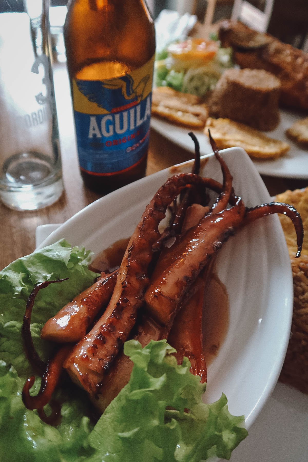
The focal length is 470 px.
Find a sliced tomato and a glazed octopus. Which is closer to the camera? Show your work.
Sliced tomato: pixel (194, 49), depth ≈ 50.9 cm
Glazed octopus: pixel (150, 287), depth ≈ 25.9 cm
Compare the depths: 25.9 < 50.9
Closer to the camera: glazed octopus
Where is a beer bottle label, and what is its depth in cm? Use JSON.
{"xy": [113, 121], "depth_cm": 32.2}
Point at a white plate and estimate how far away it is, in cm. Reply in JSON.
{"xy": [236, 270], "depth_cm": 29.3}
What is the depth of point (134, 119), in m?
0.330
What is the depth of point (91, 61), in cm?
32.9
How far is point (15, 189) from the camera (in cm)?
35.0
